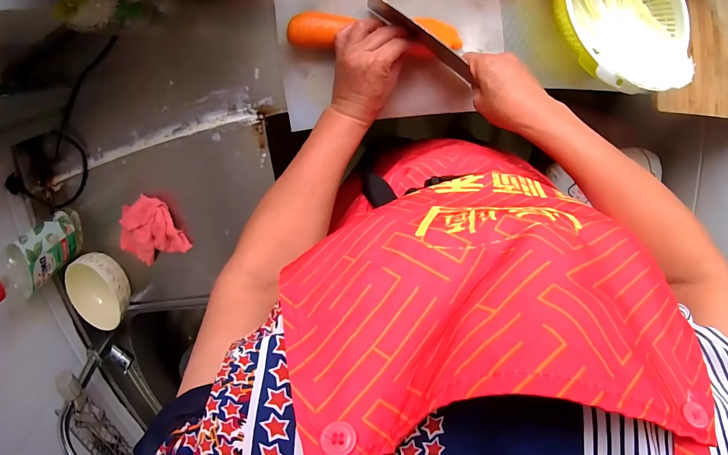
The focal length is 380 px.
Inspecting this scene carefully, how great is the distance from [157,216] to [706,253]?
0.679m

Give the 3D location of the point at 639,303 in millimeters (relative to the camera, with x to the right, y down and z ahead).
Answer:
(135, 36, 148)

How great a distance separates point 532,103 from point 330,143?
0.211 metres

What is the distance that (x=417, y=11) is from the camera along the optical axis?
0.433 m

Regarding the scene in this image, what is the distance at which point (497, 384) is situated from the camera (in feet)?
0.338

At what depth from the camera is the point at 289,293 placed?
21.6 centimetres

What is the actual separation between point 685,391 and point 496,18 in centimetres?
47.2

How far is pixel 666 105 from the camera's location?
437 mm

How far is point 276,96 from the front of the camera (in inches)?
19.25

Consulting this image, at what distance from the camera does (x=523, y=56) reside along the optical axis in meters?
0.456

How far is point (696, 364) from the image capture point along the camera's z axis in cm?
13.1

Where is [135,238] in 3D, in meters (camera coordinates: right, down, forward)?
(-0.390, 0.010, 0.557)

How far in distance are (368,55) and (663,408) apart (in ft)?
1.272

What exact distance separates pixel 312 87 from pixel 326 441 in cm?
43.3

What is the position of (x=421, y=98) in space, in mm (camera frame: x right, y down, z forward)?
(72, -172, 478)

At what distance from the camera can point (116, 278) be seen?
549 mm

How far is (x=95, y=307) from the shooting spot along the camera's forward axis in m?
0.569
